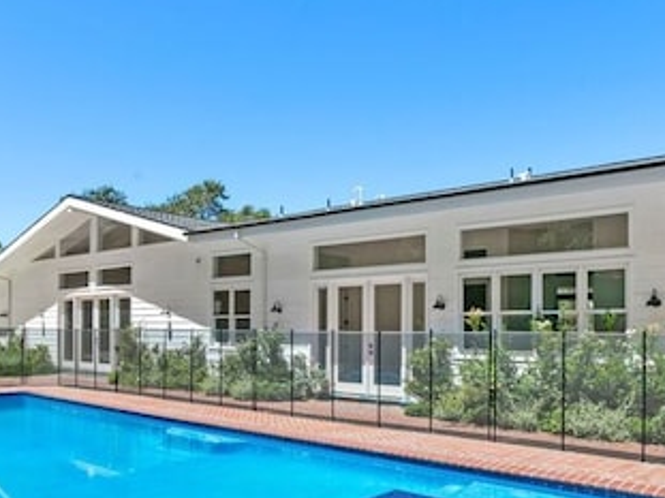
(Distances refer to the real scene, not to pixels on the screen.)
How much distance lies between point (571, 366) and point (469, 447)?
207 centimetres

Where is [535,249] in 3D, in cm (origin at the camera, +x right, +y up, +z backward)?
(351, -6, -1142)

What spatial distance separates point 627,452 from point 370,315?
20.5 ft

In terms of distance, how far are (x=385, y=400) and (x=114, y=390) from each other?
7244mm

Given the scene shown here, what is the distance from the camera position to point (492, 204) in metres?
10.4

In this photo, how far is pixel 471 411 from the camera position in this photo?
389 inches

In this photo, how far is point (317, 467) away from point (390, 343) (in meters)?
3.66

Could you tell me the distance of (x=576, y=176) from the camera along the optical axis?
9.43 m

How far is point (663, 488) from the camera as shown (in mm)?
6293

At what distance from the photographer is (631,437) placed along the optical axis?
8453 mm

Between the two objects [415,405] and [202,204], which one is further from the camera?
[202,204]

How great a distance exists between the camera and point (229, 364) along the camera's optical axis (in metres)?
13.3

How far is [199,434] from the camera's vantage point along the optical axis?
33.8ft

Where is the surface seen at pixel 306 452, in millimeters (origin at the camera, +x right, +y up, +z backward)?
(-380, -2923, -8786)

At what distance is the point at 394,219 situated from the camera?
1229 centimetres

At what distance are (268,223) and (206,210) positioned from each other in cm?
3185

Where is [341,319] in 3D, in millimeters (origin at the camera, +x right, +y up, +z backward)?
(155, -1586, -13812)

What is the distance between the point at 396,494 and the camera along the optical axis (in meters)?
6.20

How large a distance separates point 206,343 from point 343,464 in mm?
7092
